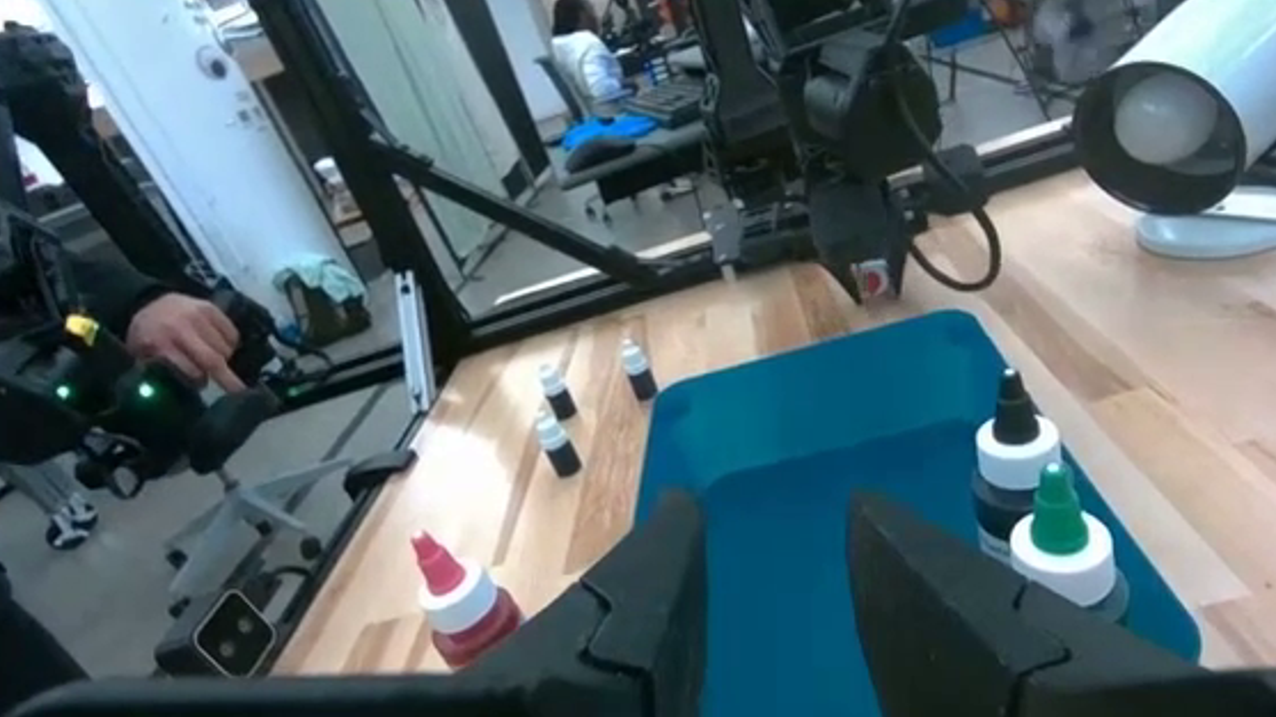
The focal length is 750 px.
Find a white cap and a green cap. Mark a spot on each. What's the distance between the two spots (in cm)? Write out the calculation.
White cap: at (1077, 576), depth ≈ 20.4 cm
Green cap: at (1057, 528), depth ≈ 20.7 cm
Difference in the image plane ≈ 1.4 cm
Depth difference = 20.7 - 20.4 = 0.3 cm
Straight-line distance = sqrt(difference in the image plane^2 + depth difference^2) = sqrt(1.4^2 + 0.3^2) = 1.4 cm
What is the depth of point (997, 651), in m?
0.062
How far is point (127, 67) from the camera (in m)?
3.372
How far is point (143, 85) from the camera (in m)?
3.420
